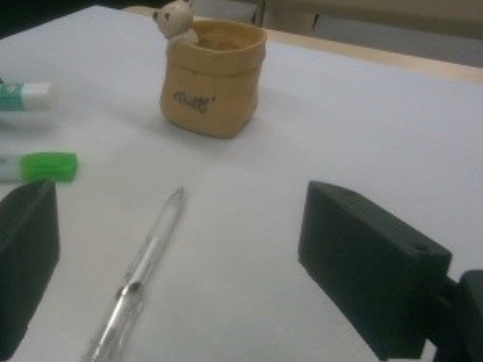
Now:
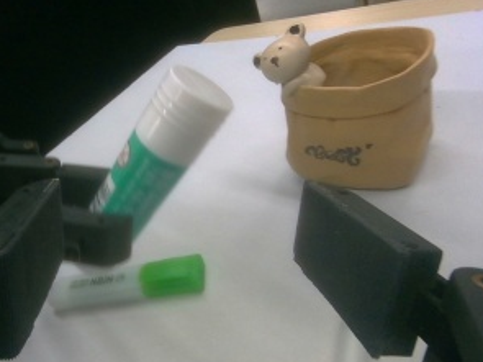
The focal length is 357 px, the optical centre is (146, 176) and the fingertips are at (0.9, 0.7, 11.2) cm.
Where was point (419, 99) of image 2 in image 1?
[250, 73]
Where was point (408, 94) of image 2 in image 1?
[243, 66]
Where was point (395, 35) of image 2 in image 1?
[248, 30]
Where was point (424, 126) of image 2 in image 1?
[250, 96]
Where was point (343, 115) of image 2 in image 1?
[202, 70]
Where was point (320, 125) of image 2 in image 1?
[186, 76]
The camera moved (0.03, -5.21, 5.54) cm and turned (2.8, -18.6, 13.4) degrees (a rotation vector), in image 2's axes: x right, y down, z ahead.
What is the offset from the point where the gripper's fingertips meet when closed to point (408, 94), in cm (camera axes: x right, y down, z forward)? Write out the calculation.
Match in image 1: (243, 66)
Lens distortion: small
Corrected for the turn = (243, 66) rotated by (-2.8, 18.6, -13.4) degrees = (348, 34)
Shift in x = 348 - 408 = -60 px
Pixels from centre = 348 - 146 = 202 px
Depth = (focal length * move right - pixels from centre * move ahead) / shift = (357 * 0.03 - 202 * 5.54) / (-60) = (10.71 - 1119.08) / (-60) = -1108.37 / (-60) = 18.5 cm
Right of the camera = (x - centre x) * depth / focal length = (408 - 146) * 18.5 / 357 = 13.6 cm
Down from the camera = (y - centre y) * depth / focal length = (94 - 176) * 18.5 / 357 = -4.2 cm
Offset = (right, down, depth) - fingertips = (13.6, -4.2, 18.5) - (0.9, 0.7, 11.2) = (12.7, -4.9, 7.3) cm
Is that point where the fingertips would close? no
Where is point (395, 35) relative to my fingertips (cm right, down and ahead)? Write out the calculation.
Match in image 1: (248, 30)
Lens distortion: small
Corrected for the turn = (248, 30) rotated by (-2.8, 18.6, -13.4) degrees = (344, -6)
Shift in x = 344 - 395 = -51 px
Pixels from centre = 344 - 146 = 198 px
Depth = (focal length * move right - pixels from centre * move ahead) / shift = (357 * 0.03 - 198 * 5.54) / (-51) = (10.71 - 1096.92) / (-51) = -1086.21 / (-51) = 21.3 cm
Right of the camera ~ 15.0 cm
Down from the camera ~ -8.6 cm
Offset = (right, down, depth) - fingertips = (15.0, -8.6, 21.3) - (0.9, 0.7, 11.2) = (14.1, -9.3, 10.1) cm
Is that point where the fingertips would close? no
